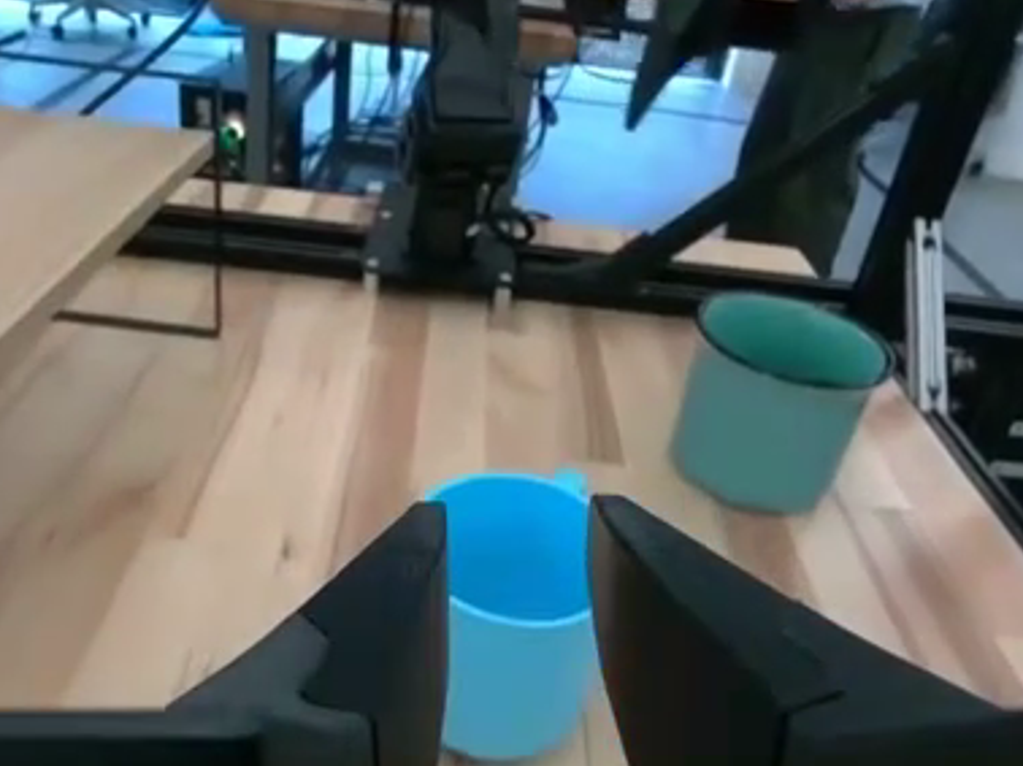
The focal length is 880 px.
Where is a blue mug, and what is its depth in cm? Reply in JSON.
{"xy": [523, 656], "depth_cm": 31.1}
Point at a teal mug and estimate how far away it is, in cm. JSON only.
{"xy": [764, 404], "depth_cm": 47.7}
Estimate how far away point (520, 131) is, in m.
0.658
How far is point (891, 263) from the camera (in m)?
0.695
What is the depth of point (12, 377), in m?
0.553
